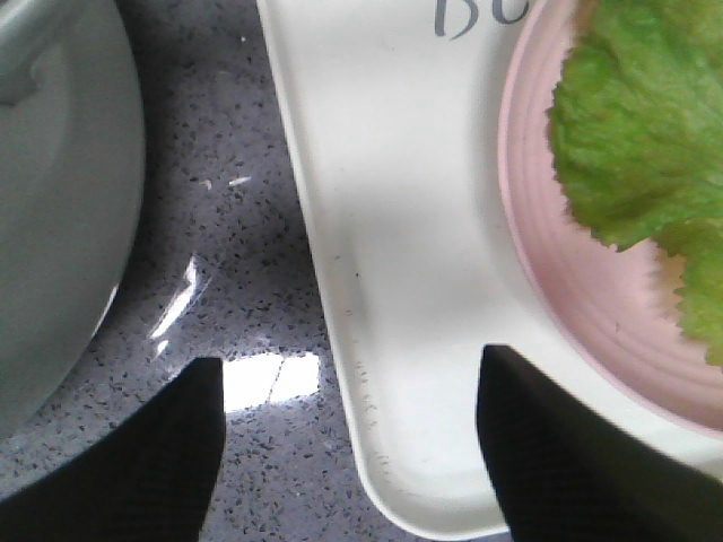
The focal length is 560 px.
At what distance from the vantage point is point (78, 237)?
172 millimetres

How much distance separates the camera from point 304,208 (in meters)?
0.205

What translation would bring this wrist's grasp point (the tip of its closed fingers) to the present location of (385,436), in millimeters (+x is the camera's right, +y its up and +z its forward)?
(14, -41, 90)

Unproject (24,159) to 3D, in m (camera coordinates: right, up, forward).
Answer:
(-0.095, 0.026, 0.165)

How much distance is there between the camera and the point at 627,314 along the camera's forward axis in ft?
0.703

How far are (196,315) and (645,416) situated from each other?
177mm

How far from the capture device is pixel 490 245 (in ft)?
0.701

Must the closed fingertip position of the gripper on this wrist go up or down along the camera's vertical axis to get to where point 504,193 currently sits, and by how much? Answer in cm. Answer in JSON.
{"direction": "up", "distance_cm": 4.9}

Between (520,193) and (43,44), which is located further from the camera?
(520,193)

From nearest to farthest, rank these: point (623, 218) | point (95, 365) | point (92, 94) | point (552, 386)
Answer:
1. point (552, 386)
2. point (92, 94)
3. point (623, 218)
4. point (95, 365)

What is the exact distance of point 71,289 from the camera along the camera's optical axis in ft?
0.573

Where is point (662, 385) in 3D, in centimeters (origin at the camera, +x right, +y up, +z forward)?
(11.7, -5.2, 21.0)

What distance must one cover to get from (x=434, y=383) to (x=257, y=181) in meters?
0.104

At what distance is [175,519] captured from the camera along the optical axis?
89 mm

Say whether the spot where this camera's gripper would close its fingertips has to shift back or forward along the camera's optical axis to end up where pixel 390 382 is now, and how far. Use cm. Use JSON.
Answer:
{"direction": "forward", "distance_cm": 9.0}

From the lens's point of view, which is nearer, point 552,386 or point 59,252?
point 552,386

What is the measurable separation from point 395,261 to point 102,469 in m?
0.149

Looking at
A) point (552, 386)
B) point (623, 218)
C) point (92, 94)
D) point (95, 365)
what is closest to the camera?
point (552, 386)

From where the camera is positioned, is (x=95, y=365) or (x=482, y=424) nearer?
(x=482, y=424)

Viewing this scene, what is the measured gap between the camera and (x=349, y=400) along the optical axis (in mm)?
206

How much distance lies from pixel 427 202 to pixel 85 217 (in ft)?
0.389

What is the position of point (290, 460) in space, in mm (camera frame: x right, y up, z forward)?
(-23, -84, 221)

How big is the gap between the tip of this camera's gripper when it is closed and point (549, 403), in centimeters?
4.3

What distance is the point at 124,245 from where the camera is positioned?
18.7 centimetres

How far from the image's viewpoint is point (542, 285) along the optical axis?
0.196 meters
